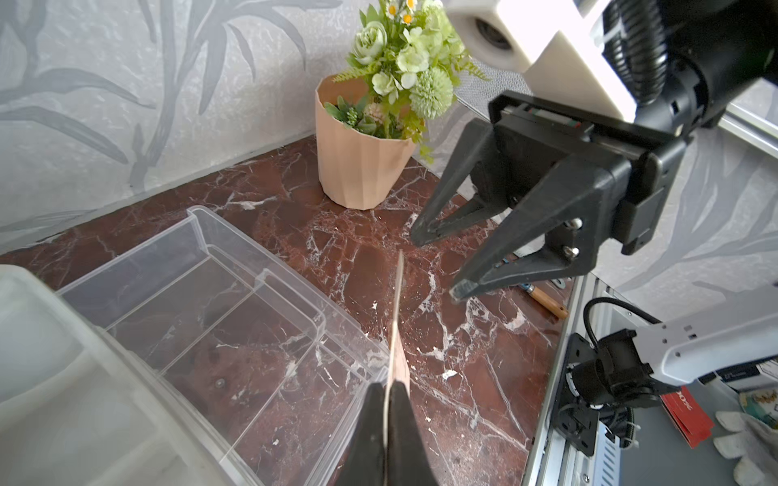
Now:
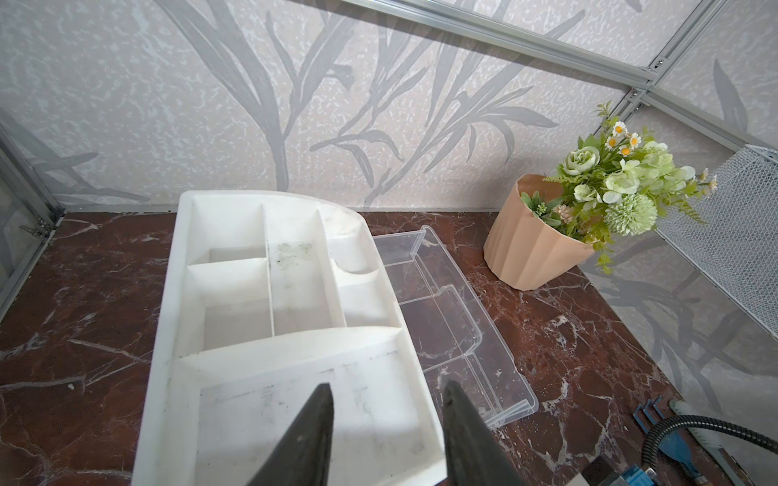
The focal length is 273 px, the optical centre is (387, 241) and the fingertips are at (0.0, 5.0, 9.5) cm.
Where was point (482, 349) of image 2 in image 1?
[331, 322]
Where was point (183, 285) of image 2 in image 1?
out of view
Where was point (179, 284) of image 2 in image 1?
out of view
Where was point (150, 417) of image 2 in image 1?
out of view
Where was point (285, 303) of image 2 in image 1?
out of view
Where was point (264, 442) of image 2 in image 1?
out of view
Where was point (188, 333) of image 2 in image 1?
out of view
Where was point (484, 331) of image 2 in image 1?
[322, 308]
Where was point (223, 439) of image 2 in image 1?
out of view
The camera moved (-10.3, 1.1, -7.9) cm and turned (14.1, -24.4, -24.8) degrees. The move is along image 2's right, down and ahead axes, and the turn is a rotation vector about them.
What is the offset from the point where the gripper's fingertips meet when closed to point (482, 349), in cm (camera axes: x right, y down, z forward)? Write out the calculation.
Match in image 1: (331, 322)
Lens distortion: small
Corrected for the turn = (331, 322) rotated by (-14.1, 24.4, 24.8) degrees = (399, 389)
Disparity in x = 399 - 482 = -83 px
Pixels from centre = 399 - 387 = 12 px
Depth = (focal length × move right - pixels from centre × move ahead) / disparity = (273 × (-10.3) - 12 × (-7.9)) / (-83) = (-2811.9 - (-94.8)) / (-83) = -2717.1 / (-83) = 32.7 cm
Right of the camera ≈ 11.5 cm
Down from the camera ≈ 12.1 cm
From the fingertips = (right, down, depth) - fingertips = (11.5, 12.1, 32.7) - (0.0, 5.0, 9.5) = (11.5, 7.1, 23.2) cm
Would the fingertips close on that exact spot? no
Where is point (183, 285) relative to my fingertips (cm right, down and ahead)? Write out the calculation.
Match in image 1: out of view, so can't triangulate
Estimated depth ≈ 18.1 cm
Right of the camera ≈ -13.5 cm
Down from the camera ≈ 2.7 cm
From the fingertips = (right, down, depth) - fingertips = (-13.5, 2.7, 18.1) - (0.0, 5.0, 9.5) = (-13.5, -2.3, 8.6) cm
Would the fingertips close on that exact spot? no
